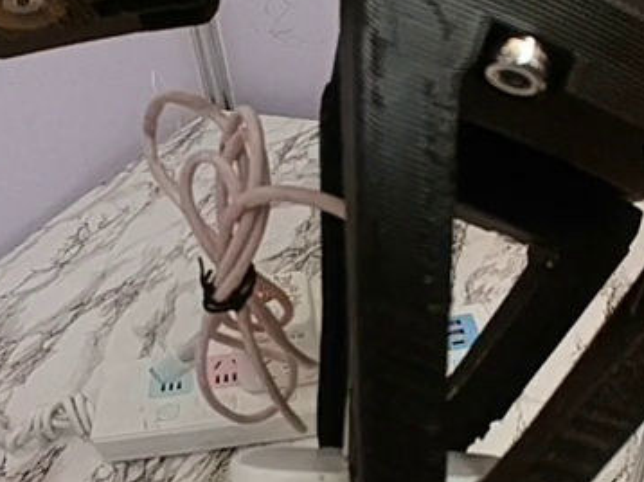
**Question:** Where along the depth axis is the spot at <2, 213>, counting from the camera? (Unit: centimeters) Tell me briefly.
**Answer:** Approximately 69.2 cm.

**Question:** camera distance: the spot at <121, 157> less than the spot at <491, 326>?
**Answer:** no

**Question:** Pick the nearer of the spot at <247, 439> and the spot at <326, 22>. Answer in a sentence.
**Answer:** The nearer one is the spot at <247, 439>.

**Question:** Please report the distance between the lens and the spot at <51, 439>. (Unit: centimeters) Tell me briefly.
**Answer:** Looks like 43.5 cm.

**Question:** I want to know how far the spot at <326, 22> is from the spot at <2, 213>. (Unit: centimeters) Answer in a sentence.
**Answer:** It comes to 49.0 cm.

